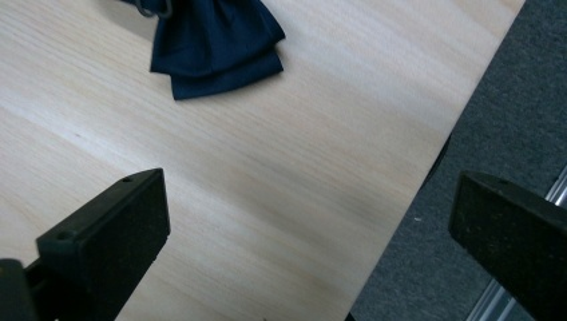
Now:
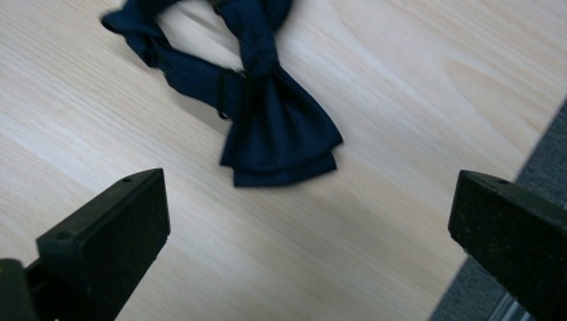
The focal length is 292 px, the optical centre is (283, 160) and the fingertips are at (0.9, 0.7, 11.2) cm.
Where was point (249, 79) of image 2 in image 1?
out of view
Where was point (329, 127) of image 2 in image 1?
[265, 19]
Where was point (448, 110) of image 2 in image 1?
out of view
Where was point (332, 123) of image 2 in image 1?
[269, 13]
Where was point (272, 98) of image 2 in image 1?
out of view
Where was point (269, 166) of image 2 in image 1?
[205, 71]
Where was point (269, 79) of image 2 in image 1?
out of view
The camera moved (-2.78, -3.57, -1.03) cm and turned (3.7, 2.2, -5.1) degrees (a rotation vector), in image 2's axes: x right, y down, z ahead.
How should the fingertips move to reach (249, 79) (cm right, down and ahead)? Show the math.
Same point in image 1: out of view, so can't triangulate
Depth ≈ 12.9 cm
Right of the camera = (x - centre x) × depth / focal length = (249 - 283) × 12.9 / 292 = -1.5 cm
Down from the camera = (y - centre y) × depth / focal length = (79 - 160) × 12.9 / 292 = -3.6 cm
Offset = (right, down, depth) - fingertips = (-1.5, -3.6, 12.9) - (0.9, 0.7, 11.2) = (-2.4, -4.3, 1.7) cm
Would closing now pinch that exact spot? no
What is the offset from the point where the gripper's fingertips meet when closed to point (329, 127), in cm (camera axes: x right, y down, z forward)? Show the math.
Same point in image 1: (265, 19)
Lens distortion: small
Without the rotation = (265, 19) rotated by (-3.7, -2.2, 5.1) degrees = (266, 40)
Disparity in y = 40 - 127 = -87 px
Pixels from centre = 40 - 160 = -120 px
Depth = (focal length × move down - pixels from centre × move ahead) / disparity = (292 × (-3.57) - (-120) × (-1.03)) / (-87) = (-1042.44 - 123.6) / (-87) = -1166.04 / (-87) = 13.4 cm
Right of the camera = (x - centre x) × depth / focal length = (329 - 283) × 13.4 / 292 = 2.1 cm
Down from the camera = (y - centre y) × depth / focal length = (127 - 160) × 13.4 / 292 = -1.5 cm
Offset = (right, down, depth) - fingertips = (2.1, -1.5, 13.4) - (0.9, 0.7, 11.2) = (1.2, -2.2, 2.2) cm
Would closing now pinch that exact spot? no
